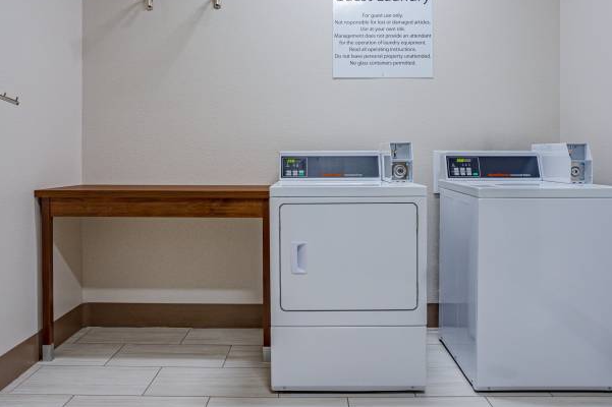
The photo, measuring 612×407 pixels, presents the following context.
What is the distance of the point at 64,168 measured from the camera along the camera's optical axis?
2.70 m

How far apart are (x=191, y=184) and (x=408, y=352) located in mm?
1465

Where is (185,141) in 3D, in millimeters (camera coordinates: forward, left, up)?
(2886, 657, 343)

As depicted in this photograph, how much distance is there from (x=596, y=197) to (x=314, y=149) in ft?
4.55

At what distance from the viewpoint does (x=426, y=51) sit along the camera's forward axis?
2.81m

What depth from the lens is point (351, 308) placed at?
2.10 meters

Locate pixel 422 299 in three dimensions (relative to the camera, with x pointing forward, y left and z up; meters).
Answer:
(2.10, -0.46, -0.37)

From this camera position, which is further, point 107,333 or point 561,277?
point 107,333

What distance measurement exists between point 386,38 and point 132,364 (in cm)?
205

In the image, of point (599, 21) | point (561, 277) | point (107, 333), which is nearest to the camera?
point (561, 277)

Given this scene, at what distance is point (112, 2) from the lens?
2.82 m

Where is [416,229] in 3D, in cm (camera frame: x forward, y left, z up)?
(208, -43, -10)

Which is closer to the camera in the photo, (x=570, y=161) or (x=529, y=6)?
(x=570, y=161)

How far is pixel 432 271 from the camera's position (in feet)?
9.61

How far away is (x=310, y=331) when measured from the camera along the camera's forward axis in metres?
2.12

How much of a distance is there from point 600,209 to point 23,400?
2.35m

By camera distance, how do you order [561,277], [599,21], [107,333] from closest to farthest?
[561,277]
[599,21]
[107,333]

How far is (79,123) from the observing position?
9.42 feet

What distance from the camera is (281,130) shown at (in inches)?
113

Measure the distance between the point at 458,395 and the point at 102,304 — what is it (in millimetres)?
1934

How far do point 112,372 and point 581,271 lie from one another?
2.00m

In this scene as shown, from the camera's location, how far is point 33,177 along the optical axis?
7.87 feet

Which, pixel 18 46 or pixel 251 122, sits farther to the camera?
pixel 251 122
